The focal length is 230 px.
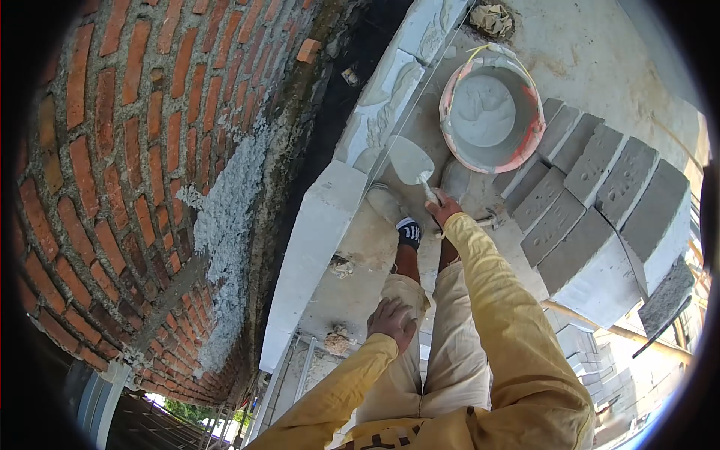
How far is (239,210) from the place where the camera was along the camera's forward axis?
96.7cm

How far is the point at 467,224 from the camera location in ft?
1.512

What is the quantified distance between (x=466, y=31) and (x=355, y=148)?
0.544 m

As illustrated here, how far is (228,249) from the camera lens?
1016 mm

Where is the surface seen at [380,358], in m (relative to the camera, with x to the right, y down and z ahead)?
(0.031, 0.293, 0.419)

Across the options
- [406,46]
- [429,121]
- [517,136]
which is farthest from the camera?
[429,121]

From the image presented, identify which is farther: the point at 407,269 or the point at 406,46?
the point at 407,269

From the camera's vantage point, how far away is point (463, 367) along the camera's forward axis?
405 millimetres

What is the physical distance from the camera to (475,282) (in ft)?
1.204

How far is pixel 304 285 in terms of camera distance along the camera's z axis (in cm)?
55.2

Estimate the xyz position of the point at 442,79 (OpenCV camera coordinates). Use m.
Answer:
(0.235, -0.427, 0.585)

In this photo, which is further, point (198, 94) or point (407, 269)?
point (407, 269)

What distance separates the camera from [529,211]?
0.508 meters

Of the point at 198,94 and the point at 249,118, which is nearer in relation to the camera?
the point at 198,94

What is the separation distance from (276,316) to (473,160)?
75.9cm

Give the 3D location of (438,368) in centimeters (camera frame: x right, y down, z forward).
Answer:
(16.8, 34.5, 43.1)

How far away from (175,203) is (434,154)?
82.1cm

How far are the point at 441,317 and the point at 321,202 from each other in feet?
1.309

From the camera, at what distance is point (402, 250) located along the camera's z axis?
0.725 m

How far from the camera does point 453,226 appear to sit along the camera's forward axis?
483 millimetres

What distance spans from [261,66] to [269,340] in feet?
3.438

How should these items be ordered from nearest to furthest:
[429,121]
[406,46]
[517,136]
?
[406,46] < [517,136] < [429,121]

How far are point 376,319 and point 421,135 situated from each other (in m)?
0.550
